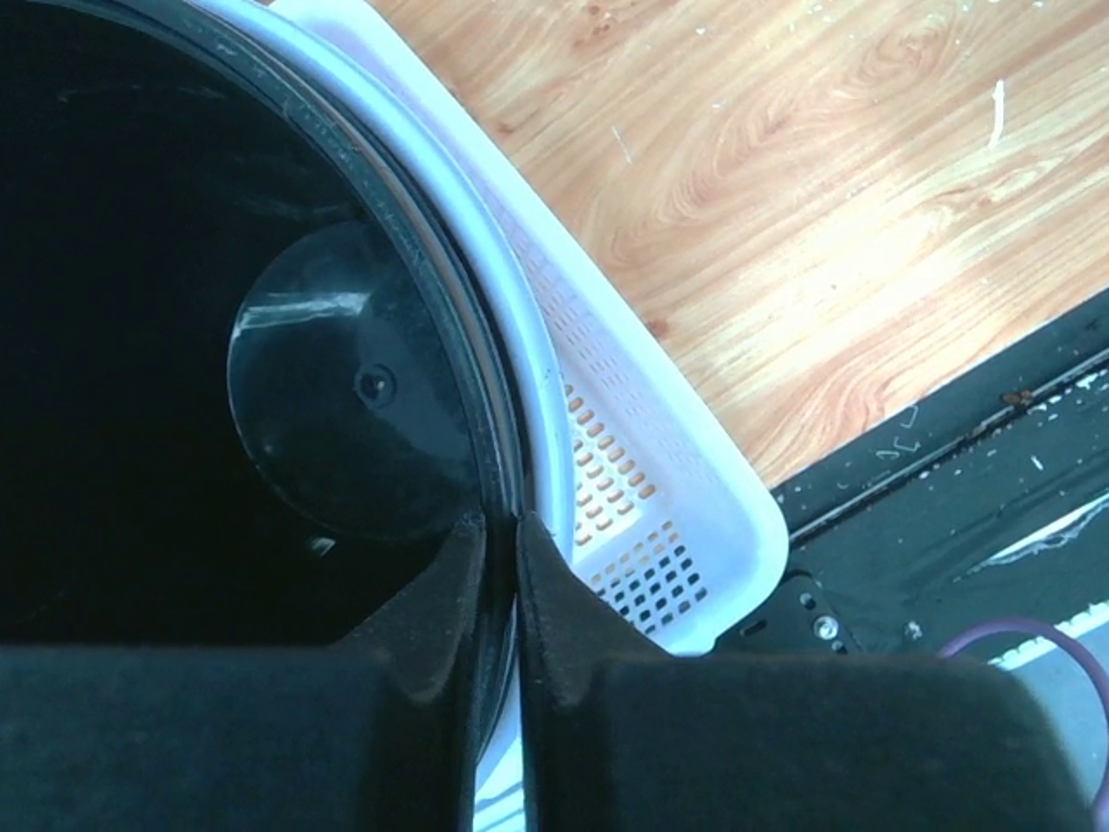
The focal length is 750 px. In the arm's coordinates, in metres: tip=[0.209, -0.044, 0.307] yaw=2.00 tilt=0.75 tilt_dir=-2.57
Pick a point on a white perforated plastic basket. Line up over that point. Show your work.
White perforated plastic basket: pixel (622, 503)
Spot straight below the gripper: (575, 390)
Gap right in the image ≈ 0.030 m
Gap up in the image ≈ -0.067 m
Image right, in the arm's axes = (cos(yaw), sin(yaw)) = (cos(2.00), sin(2.00)) = (-0.416, 0.909)
Image up, in the arm's axes = (-sin(yaw), cos(yaw)) = (-0.909, -0.416)
Move = gap right * image right + gap up * image up = 0.030 * (-0.416, 0.909) + (-0.067) * (-0.909, -0.416) = (0.048, 0.055) m
Goal = tip + move = (0.209, -0.044) + (0.048, 0.055) = (0.257, 0.011) m
Length of the move = sqrt(0.048^2 + 0.055^2) = 0.073 m
Already lined up (within 0.02 m)? 0.073 >= 0.02, so no
